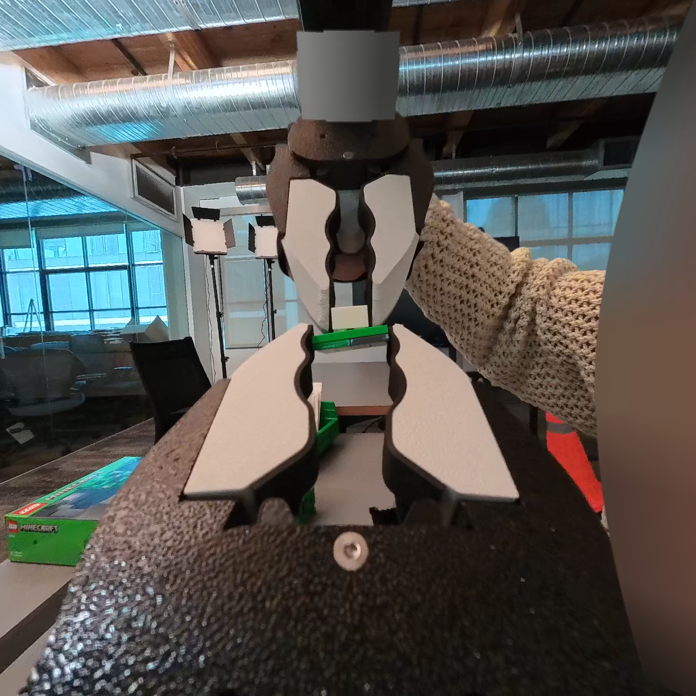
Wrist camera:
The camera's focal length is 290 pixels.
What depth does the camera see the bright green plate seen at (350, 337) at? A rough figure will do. I'd say 12 centimeters.
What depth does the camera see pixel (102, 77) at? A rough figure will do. I'd say 279 centimeters.
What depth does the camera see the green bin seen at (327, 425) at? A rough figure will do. I'd say 83 centimeters.
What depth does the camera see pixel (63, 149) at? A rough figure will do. I'd say 254 centimeters.
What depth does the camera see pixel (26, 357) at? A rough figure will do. I'd say 276 centimeters.
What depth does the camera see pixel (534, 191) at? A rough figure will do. I'd say 412 centimeters.
